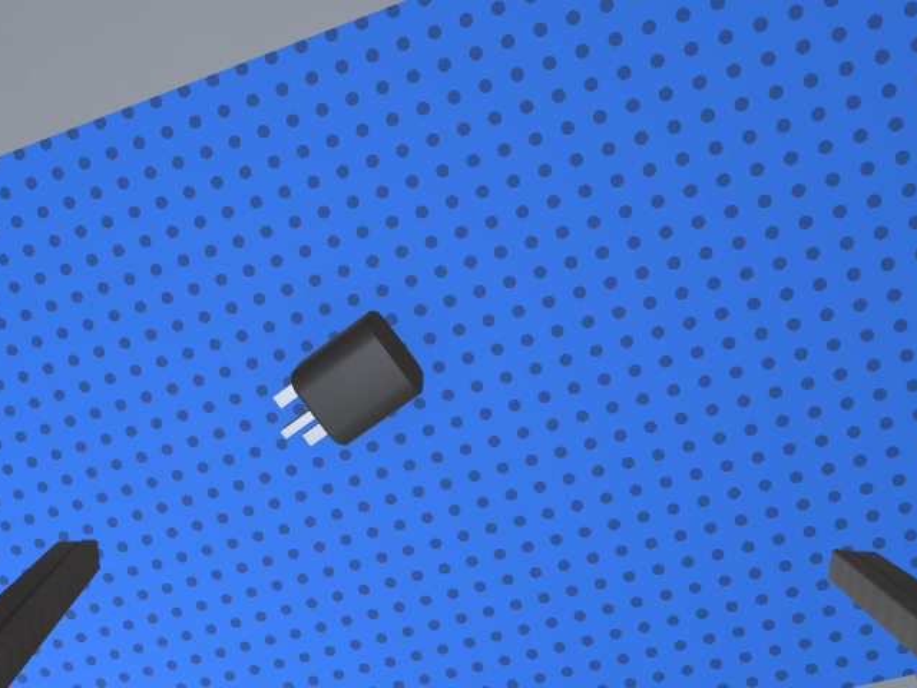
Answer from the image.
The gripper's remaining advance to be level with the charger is 7.4 inches.
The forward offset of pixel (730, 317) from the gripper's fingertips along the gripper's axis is 8.6 inches.
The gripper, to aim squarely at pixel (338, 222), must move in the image up.
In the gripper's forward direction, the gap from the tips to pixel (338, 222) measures 9.0 inches.
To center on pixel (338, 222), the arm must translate left.
